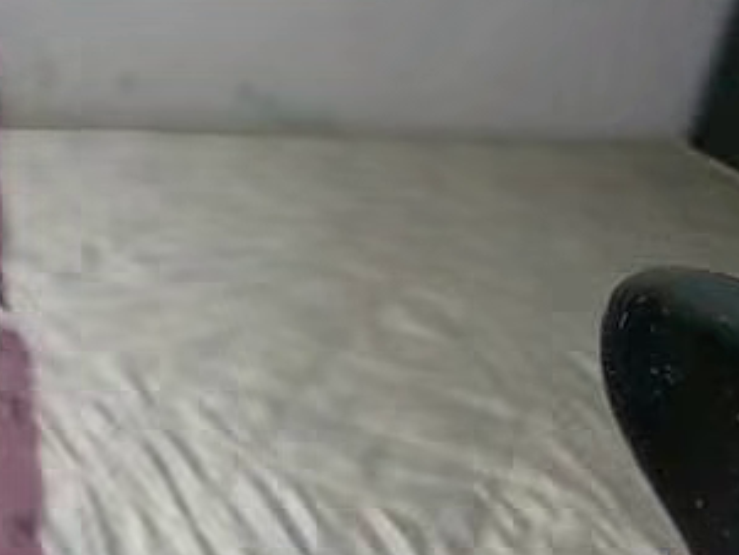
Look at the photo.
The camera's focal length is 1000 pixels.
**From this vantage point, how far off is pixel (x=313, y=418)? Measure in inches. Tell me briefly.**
Looking through the camera, pixel (x=313, y=418) is about 33.8 inches away.

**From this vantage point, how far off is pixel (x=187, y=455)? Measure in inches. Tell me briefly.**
Looking through the camera, pixel (x=187, y=455) is about 30.6 inches away.

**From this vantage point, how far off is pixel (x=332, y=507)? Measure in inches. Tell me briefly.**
Looking through the camera, pixel (x=332, y=507) is about 30.2 inches away.

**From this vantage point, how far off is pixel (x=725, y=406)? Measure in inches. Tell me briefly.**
Looking through the camera, pixel (x=725, y=406) is about 3.3 inches away.

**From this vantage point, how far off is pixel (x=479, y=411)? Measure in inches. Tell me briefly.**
Looking through the camera, pixel (x=479, y=411) is about 36.6 inches away.

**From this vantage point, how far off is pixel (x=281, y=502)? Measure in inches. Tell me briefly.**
Looking through the camera, pixel (x=281, y=502) is about 29.8 inches away.

